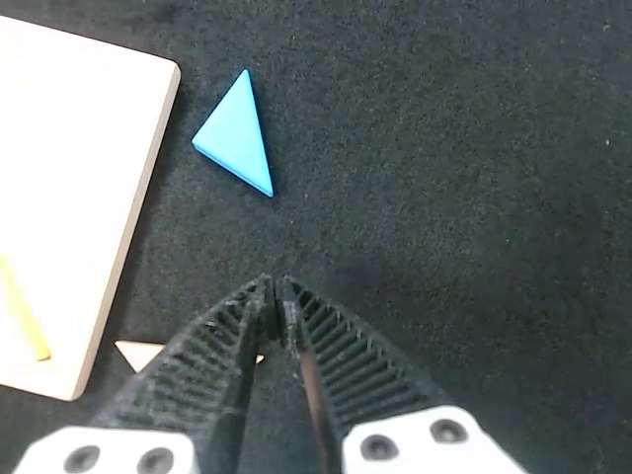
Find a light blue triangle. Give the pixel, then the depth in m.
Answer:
(237, 137), 0.159 m

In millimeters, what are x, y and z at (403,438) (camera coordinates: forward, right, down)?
(76, 16, 35)

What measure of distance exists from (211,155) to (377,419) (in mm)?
108

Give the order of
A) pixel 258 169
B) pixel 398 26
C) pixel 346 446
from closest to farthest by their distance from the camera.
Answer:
pixel 346 446
pixel 258 169
pixel 398 26

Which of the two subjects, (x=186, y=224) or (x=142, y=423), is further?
(x=186, y=224)

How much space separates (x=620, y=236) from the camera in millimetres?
171

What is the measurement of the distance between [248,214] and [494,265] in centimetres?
9.2

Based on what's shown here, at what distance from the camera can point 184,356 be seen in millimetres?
97

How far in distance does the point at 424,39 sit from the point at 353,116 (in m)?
0.044

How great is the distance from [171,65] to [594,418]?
198 millimetres

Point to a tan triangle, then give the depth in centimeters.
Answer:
(139, 353), 14.8 centimeters

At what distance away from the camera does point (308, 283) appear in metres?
0.161

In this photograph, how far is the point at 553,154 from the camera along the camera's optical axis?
175 mm

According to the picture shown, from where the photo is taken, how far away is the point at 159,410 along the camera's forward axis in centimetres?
8.3

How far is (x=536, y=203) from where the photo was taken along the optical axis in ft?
0.561

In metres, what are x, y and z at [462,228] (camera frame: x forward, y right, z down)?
(0.167, 0.057, -0.001)

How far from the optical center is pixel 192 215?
0.531ft

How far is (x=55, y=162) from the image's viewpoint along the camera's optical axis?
0.156 metres

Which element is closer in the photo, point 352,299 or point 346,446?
point 346,446
